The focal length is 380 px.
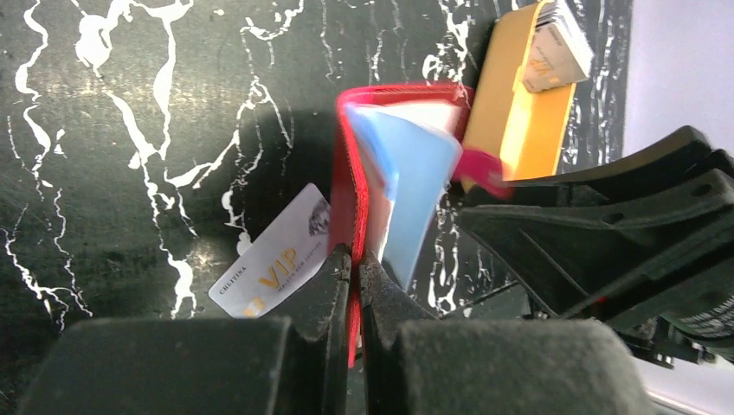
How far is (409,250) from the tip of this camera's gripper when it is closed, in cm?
3.0

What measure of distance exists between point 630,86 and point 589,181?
577 mm

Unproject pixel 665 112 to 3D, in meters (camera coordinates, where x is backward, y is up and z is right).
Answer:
(-0.618, 0.165, 0.510)

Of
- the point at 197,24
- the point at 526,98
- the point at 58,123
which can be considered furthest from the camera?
the point at 526,98

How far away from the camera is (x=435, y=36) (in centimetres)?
28.8

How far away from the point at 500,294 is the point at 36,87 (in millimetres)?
396

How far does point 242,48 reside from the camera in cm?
18.9

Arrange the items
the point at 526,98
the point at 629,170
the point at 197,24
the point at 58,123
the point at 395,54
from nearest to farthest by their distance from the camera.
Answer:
the point at 58,123
the point at 197,24
the point at 629,170
the point at 395,54
the point at 526,98

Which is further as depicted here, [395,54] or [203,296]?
[395,54]

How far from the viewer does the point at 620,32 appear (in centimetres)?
58.2

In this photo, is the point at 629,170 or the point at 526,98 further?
the point at 526,98

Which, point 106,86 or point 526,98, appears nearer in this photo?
point 106,86

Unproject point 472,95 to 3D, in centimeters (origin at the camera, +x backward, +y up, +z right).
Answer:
(-32.7, 10.1, 9.8)

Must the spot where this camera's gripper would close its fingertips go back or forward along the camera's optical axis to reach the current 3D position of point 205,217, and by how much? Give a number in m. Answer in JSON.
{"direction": "forward", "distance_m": 0.035}

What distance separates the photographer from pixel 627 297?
185 mm

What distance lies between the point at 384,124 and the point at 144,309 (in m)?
0.136

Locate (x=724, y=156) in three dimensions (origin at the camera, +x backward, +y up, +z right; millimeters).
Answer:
(-175, 26, 173)

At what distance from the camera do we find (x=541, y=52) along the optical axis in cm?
32.6

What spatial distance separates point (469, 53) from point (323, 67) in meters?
0.159

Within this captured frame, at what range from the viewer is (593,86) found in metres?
0.522

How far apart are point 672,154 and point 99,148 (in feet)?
0.878

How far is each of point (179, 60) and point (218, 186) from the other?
6.0 centimetres

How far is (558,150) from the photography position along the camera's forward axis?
13.87 inches

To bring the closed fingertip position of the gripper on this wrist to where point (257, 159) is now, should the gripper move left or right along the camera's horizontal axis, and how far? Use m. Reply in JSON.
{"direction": "left", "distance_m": 0.053}

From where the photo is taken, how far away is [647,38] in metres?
0.625

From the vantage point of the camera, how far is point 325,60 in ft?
0.732

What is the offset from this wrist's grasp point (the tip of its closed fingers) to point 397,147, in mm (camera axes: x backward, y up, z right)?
(-13, 45, 19)
